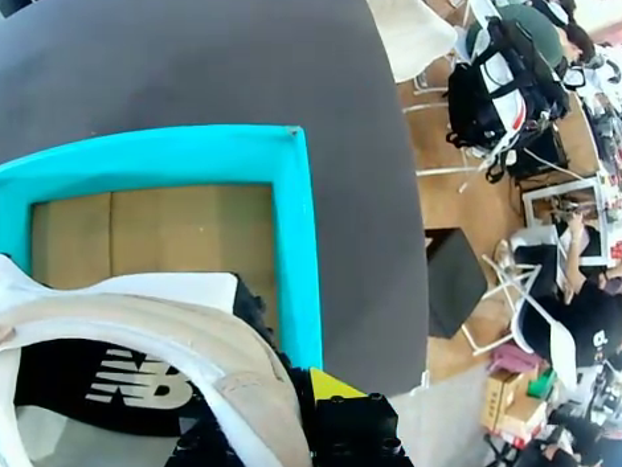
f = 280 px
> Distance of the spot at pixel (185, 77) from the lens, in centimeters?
Maybe 34.5 centimeters.
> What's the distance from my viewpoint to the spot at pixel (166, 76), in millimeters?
Around 336 millimeters.
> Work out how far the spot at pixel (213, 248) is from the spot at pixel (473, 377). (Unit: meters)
roughly 1.796 meters
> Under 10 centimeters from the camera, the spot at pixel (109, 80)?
No.
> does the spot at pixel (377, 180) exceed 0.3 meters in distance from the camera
Yes.
